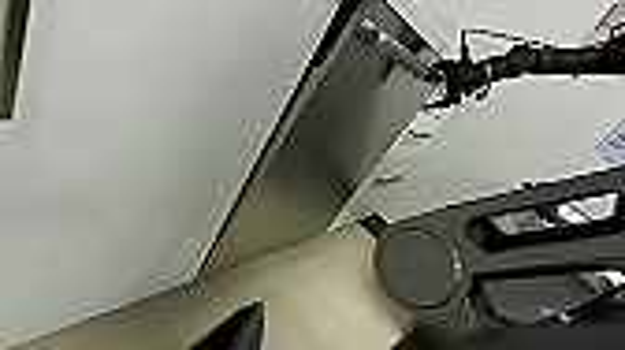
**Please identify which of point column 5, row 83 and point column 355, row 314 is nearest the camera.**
Looks like point column 5, row 83.

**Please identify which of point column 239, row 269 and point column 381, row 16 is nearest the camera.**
Looks like point column 381, row 16.

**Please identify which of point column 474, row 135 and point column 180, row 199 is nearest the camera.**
Looks like point column 180, row 199.

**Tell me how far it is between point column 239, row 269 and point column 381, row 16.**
Around 33.7 inches, point to point.

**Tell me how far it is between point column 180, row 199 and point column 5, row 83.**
Looks like 13.5 inches.

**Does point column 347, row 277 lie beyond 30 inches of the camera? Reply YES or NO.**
YES

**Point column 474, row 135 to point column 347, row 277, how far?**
approx 34.3 inches

